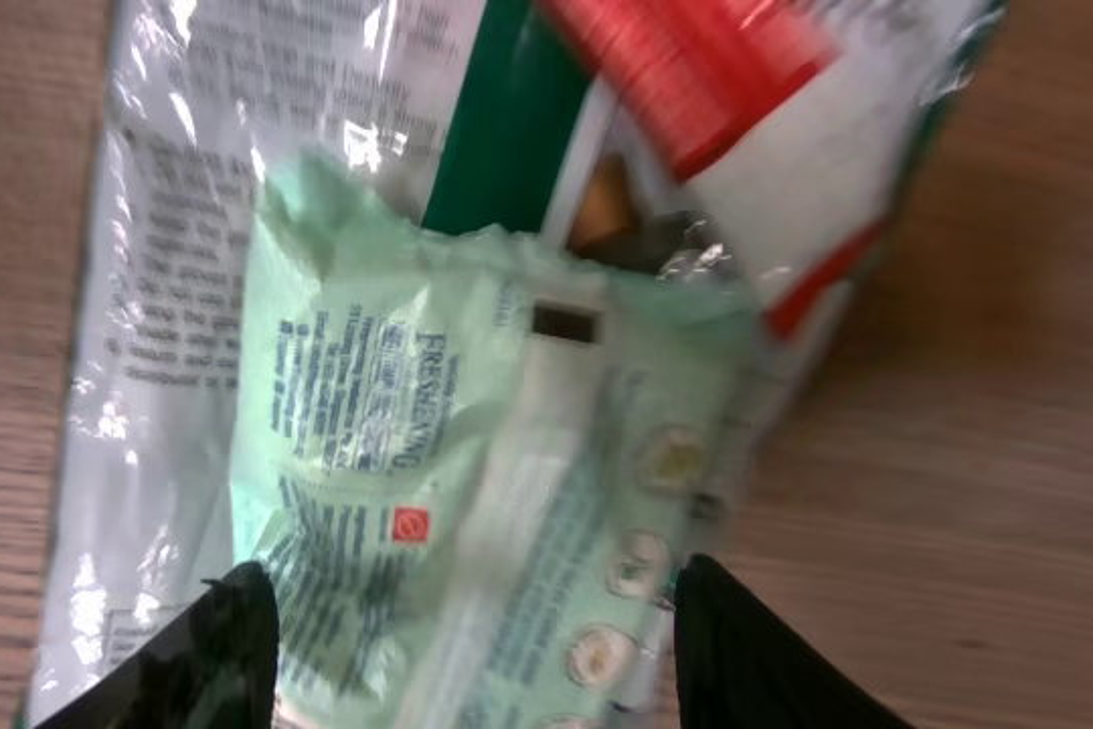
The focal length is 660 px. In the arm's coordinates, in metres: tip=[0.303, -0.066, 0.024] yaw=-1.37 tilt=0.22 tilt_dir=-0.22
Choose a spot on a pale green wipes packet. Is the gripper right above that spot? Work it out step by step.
Pale green wipes packet: pixel (488, 381)
Going straight down, the gripper lands at: (485, 582)
Gap right in the picture ≈ 0.000 m
Gap up in the picture ≈ 0.032 m
Picture right, in the arm's axes = (cos(yaw), sin(yaw)) = (cos(-1.37), sin(-1.37)) = (0.199, -0.980)
Picture up, in the arm's axes = (-sin(yaw), cos(yaw)) = (0.980, 0.199)
Move = gap right × picture right + gap up × picture up = 0.000 × (0.199, -0.980) + 0.032 × (0.980, 0.199) = (0.031, 0.006) m
Goal = tip + move = (0.303, -0.066) + (0.031, 0.006) = (0.334, -0.060) m
Length of the move = √(0.031² + 0.006²) = 0.032 m
Lined up (within 0.02 m)? 0.032 ≥ 0.02, so no
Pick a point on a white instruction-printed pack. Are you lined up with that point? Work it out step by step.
White instruction-printed pack: pixel (440, 90)
Going straight down, the gripper lands at: (485, 582)
Gap right in the picture ≈ -0.006 m
Gap up in the picture ≈ 0.072 m
Picture right, in the arm's axes = (cos(yaw), sin(yaw)) = (cos(-1.37), sin(-1.37)) = (0.199, -0.980)
Picture up, in the arm's axes = (-sin(yaw), cos(yaw)) = (0.980, 0.199)
Move = gap right × picture right + gap up × picture up = -0.006 × (0.199, -0.980) + 0.072 × (0.980, 0.199) = (0.069, 0.020) m
Goal = tip + move = (0.303, -0.066) + (0.069, 0.020) = (0.372, -0.046) m
Length of the move = √(0.069² + 0.020²) = 0.072 m
Lined up (within 0.02 m)? 0.072 ≥ 0.02, so no
